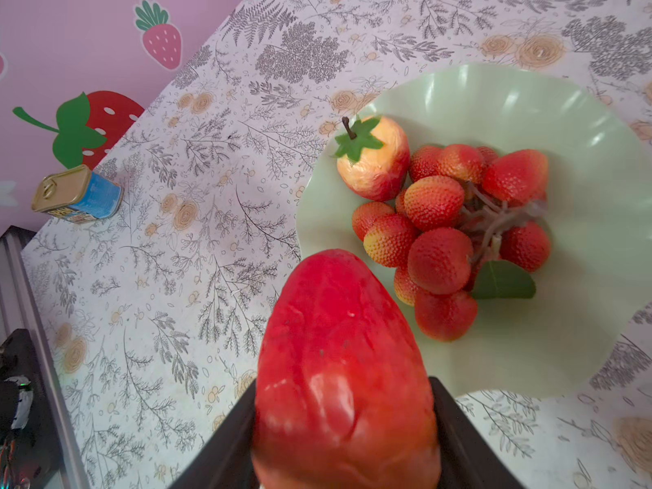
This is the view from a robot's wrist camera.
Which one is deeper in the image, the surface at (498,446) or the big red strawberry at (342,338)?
The surface at (498,446), by depth.
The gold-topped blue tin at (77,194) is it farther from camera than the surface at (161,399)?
Yes
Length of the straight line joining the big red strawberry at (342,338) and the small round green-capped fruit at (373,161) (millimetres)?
About 148 millimetres apart.
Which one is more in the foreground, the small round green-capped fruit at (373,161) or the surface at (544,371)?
I'd say the surface at (544,371).
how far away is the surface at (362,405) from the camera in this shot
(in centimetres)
I'd estimate 6 centimetres.
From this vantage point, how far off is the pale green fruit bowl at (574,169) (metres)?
The pale green fruit bowl at (574,169) sits about 0.17 metres away.
